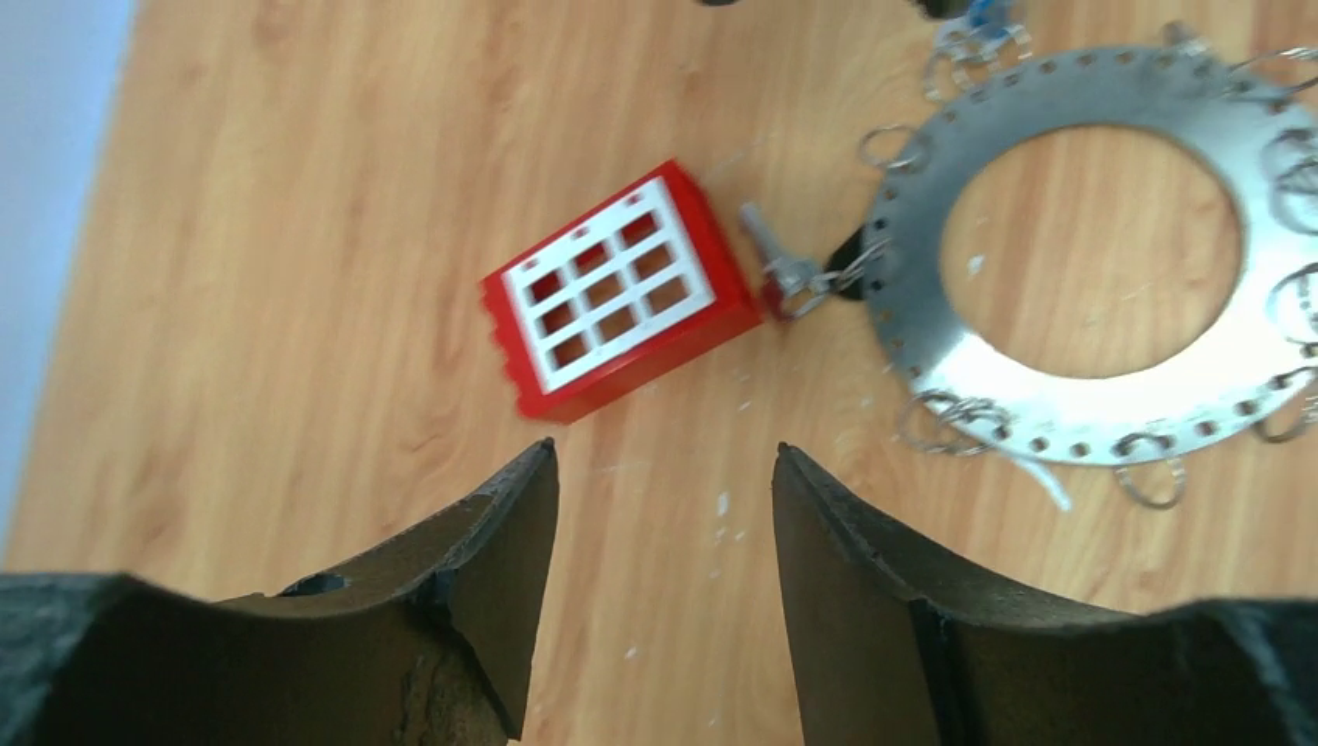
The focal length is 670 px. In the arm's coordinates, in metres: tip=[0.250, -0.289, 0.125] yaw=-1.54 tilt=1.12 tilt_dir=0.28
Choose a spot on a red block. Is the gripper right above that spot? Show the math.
Red block: pixel (624, 296)
Going straight down, the gripper lands at: (799, 474)
Gap right in the picture ≈ -0.054 m
Gap up in the picture ≈ 0.063 m
Picture right, in the arm's axes = (cos(yaw), sin(yaw)) = (cos(-1.54), sin(-1.54)) = (0.031, -1.000)
Picture up, in the arm's axes = (-sin(yaw), cos(yaw)) = (1.000, 0.031)
Move = gap right × picture right + gap up × picture up = -0.054 × (0.031, -1.000) + 0.063 × (1.000, 0.031) = (0.061, 0.056) m
Target = tip + move = (0.250, -0.289) + (0.061, 0.056) = (0.311, -0.233) m
Length of the move = √(0.061² + 0.056²) = 0.083 m
Lined up (within 0.02 m)? 0.083 ≥ 0.02, so no
